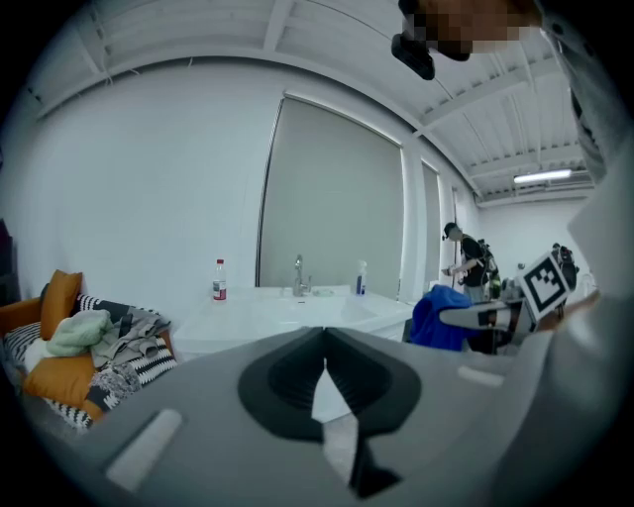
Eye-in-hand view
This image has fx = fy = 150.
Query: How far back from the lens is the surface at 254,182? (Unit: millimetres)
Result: I'd say 863 mm.
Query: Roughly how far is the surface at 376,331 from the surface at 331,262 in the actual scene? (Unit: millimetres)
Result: Close to 721 mm.
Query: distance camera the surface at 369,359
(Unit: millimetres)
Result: Approximately 61 mm.
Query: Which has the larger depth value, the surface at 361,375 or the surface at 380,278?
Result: It's the surface at 380,278.
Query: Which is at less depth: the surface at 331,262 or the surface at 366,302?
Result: Looks like the surface at 366,302.
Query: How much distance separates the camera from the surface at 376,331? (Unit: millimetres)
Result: Approximately 587 mm.
